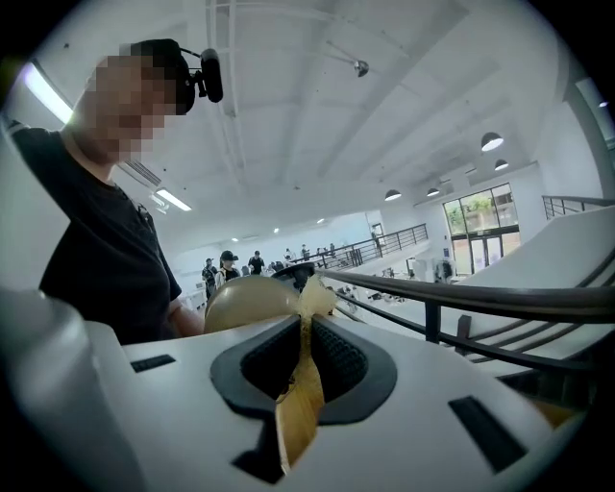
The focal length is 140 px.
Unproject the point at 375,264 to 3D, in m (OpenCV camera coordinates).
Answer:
(2.680, 0.838, 5.294)

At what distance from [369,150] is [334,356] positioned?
4902 millimetres

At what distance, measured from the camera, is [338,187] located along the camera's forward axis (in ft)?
16.101

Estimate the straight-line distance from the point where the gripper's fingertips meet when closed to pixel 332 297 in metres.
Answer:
0.030

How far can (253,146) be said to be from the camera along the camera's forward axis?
2.620 meters

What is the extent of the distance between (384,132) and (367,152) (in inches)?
32.83

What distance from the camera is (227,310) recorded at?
104mm

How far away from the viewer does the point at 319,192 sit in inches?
189.07

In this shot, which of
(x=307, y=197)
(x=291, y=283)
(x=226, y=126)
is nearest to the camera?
(x=291, y=283)

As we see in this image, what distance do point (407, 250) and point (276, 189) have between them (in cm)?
585.8

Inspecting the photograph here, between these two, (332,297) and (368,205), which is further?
(368,205)

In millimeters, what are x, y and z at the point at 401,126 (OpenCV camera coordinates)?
(2432, -3020, 2692)

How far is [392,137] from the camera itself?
3127 mm

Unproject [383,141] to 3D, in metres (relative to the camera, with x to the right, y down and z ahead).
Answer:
(2.185, -2.885, 3.293)

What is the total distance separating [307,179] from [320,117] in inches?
90.36

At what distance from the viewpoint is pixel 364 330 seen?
76 mm

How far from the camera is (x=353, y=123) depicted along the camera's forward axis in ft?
8.649

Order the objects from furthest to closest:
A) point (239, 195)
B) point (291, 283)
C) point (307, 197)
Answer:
point (307, 197)
point (239, 195)
point (291, 283)

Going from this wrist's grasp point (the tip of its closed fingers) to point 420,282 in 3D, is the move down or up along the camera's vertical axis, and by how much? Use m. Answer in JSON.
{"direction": "down", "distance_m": 0.115}

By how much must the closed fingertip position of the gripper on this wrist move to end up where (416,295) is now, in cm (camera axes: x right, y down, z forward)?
(47.3, 16.8, 39.8)

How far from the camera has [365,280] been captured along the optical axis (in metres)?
0.864

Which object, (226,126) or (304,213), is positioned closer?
(226,126)

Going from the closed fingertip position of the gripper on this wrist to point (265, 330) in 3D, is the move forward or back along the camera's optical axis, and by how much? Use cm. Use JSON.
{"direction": "back", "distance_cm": 2.7}

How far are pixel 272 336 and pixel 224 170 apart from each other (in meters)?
3.856

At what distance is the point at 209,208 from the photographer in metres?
4.004

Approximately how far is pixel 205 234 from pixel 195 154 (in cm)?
266.6

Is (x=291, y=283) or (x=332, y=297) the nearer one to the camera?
(x=332, y=297)
